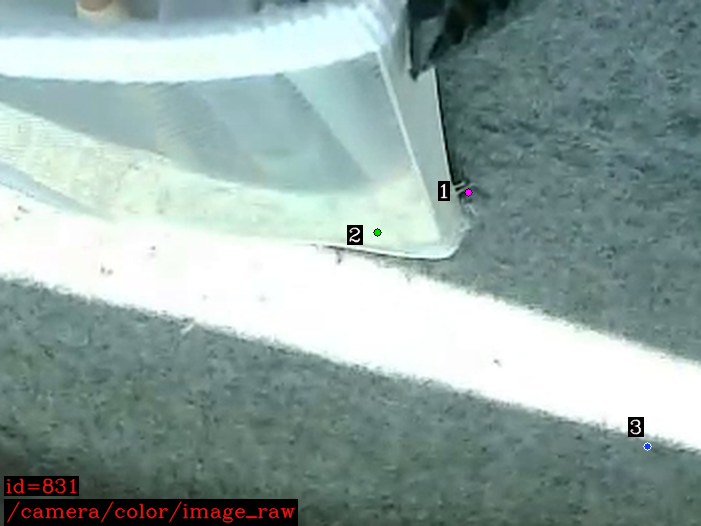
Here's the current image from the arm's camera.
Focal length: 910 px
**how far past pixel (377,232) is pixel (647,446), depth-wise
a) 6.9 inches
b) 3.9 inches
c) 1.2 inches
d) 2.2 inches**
d

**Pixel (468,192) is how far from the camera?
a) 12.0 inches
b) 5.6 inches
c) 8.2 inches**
a

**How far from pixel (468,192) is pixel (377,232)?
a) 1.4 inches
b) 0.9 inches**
a

